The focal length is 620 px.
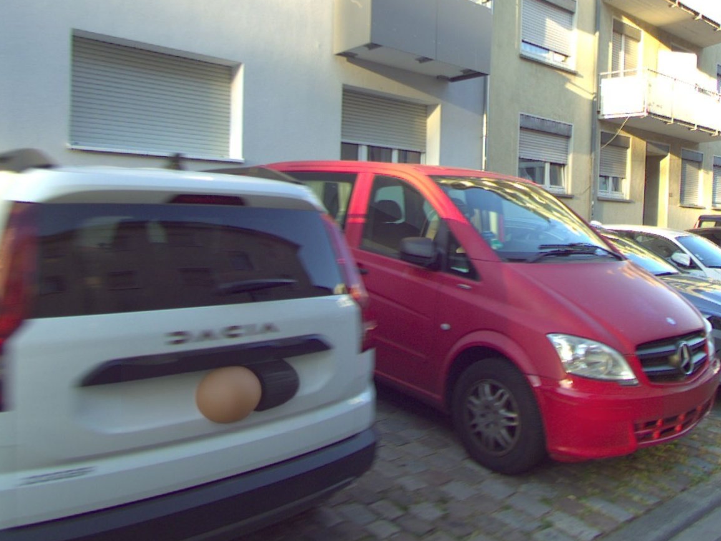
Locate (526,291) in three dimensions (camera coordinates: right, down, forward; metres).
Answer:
(0.99, 0.12, 3.64)

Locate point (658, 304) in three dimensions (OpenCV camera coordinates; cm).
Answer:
(187, 20, 379)

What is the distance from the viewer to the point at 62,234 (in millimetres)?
1936

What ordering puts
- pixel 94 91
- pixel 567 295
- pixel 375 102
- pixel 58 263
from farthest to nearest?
pixel 375 102
pixel 94 91
pixel 567 295
pixel 58 263

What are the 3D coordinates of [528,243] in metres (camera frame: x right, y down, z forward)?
(1.12, -0.17, 4.03)

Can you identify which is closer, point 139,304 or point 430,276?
point 139,304

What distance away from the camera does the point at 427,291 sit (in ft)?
13.6

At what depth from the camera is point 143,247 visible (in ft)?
7.01

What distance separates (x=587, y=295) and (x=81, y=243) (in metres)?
2.75

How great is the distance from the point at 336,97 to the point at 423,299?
6.27 m

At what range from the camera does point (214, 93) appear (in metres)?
8.89

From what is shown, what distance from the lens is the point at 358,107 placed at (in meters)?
10.4

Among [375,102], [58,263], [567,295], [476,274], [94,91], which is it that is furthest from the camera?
[375,102]

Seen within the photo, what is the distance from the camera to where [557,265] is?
383 cm

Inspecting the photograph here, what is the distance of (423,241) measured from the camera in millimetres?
4067

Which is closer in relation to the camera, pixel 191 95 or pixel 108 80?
pixel 108 80

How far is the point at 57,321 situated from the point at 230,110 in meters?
6.26

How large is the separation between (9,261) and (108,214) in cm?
32

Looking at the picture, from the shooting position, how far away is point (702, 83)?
15307 millimetres

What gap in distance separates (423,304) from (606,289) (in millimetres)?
1186

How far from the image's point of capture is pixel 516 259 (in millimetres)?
3838

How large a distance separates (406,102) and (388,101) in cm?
38

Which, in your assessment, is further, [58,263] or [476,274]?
[476,274]
